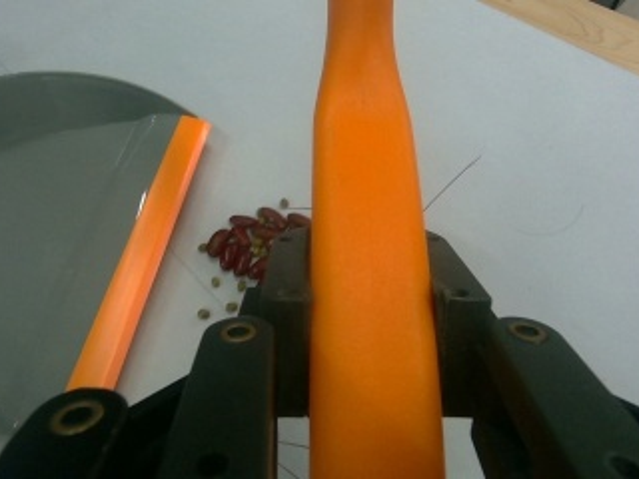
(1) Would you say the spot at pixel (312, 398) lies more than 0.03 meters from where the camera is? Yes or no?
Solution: yes
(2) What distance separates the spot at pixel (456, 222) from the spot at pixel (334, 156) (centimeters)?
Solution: 14.8 centimeters
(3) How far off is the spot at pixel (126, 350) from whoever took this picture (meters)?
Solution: 0.189 meters
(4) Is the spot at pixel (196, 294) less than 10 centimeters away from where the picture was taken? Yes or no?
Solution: no
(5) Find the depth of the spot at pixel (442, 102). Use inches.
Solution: 10.9 inches
